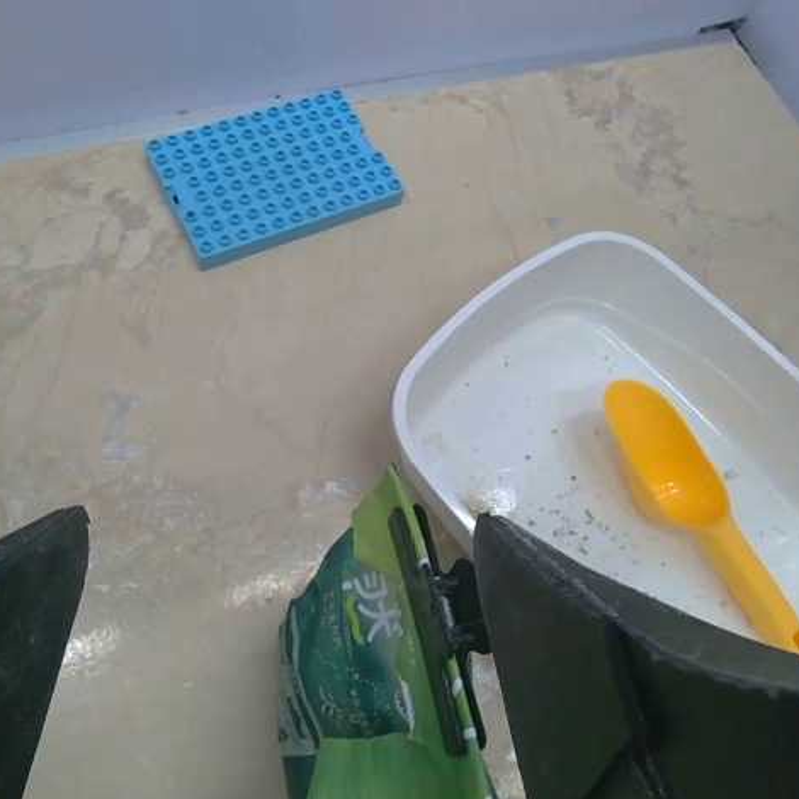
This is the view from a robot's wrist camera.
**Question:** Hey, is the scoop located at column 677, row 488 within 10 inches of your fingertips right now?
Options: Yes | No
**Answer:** No

